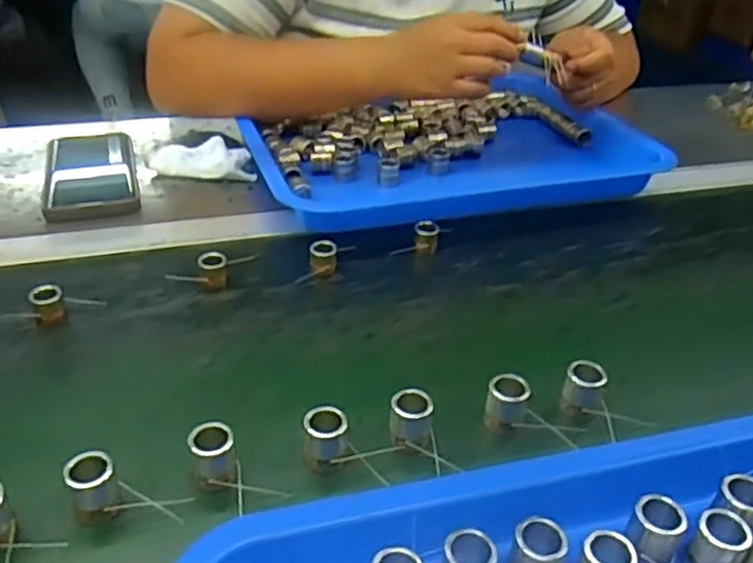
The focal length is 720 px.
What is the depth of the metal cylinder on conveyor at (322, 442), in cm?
39.6
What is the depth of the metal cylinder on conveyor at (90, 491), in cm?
35.9
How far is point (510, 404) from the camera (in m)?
0.417
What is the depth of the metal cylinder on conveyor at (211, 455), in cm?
37.9
